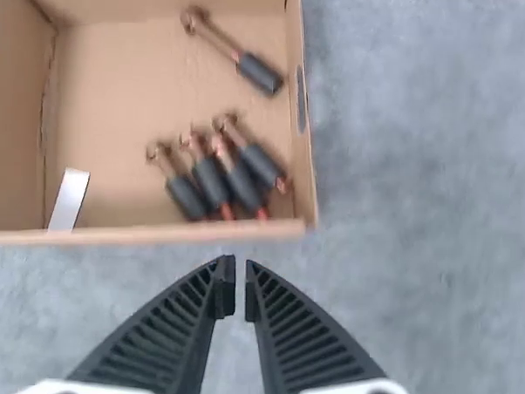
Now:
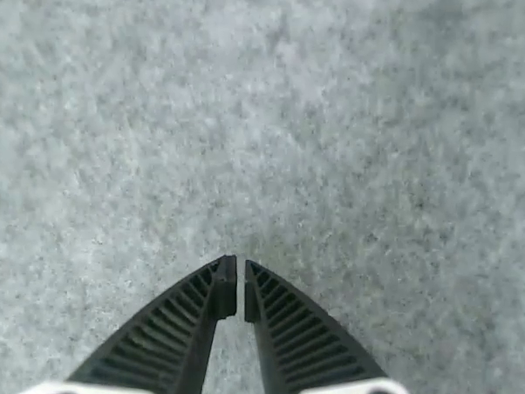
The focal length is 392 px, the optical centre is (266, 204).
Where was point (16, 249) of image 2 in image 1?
out of view
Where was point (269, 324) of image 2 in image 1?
on the gripper
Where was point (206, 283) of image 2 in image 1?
on the gripper
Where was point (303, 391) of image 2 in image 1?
on the gripper
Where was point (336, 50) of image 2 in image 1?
out of view
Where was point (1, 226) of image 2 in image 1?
out of view
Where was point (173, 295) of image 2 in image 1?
on the gripper
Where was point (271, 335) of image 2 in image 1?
on the gripper
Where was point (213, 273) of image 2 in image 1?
on the gripper
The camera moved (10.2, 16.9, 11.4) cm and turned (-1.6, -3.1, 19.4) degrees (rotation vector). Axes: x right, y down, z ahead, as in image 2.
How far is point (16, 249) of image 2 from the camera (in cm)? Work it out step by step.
In image 1: out of view, so can't triangulate
Depth ≈ 14.8 cm
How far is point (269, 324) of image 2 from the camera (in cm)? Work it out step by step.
In image 1: it moves with the camera, so can't triangulate
Depth ≈ 10.1 cm
